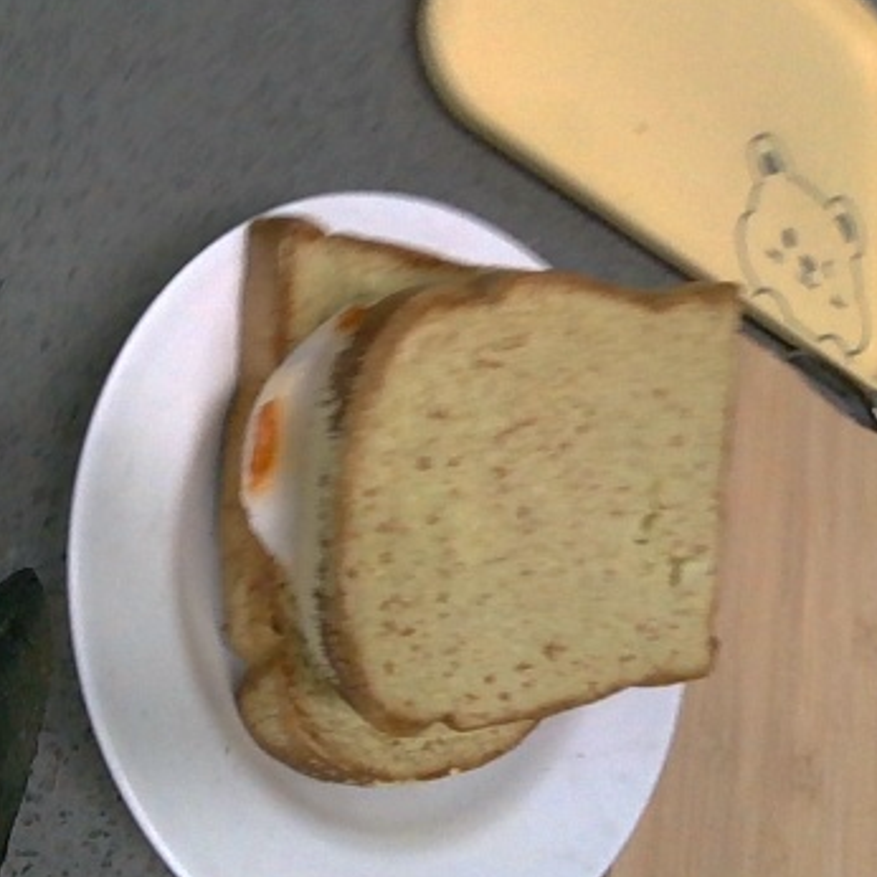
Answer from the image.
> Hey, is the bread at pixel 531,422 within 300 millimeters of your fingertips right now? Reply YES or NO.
YES
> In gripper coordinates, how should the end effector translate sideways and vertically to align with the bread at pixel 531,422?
right: 28 millimeters / down: 46 millimeters
